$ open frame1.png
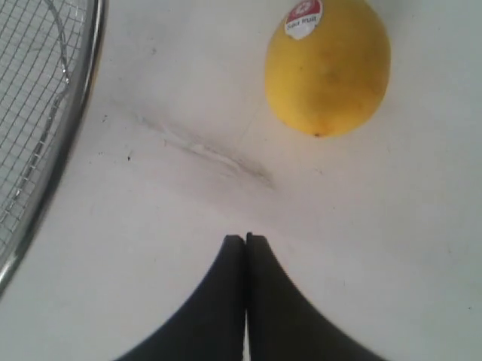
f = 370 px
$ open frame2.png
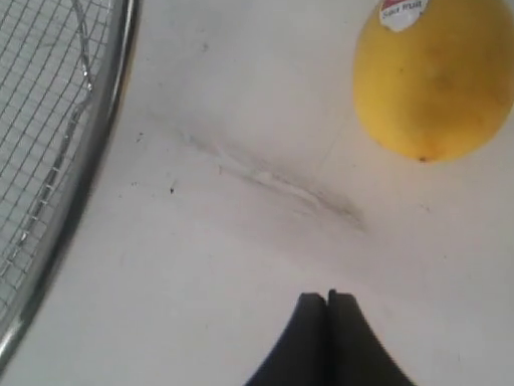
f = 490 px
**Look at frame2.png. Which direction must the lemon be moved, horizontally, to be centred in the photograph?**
left

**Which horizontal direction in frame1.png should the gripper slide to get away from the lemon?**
left

